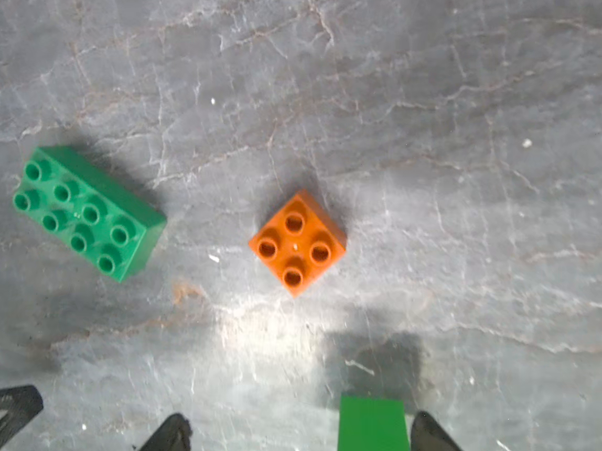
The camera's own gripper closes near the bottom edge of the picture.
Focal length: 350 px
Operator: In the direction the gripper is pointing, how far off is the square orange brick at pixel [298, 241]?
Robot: 7.1 cm
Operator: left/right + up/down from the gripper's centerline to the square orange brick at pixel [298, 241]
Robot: left: 0.2 cm and up: 1.6 cm
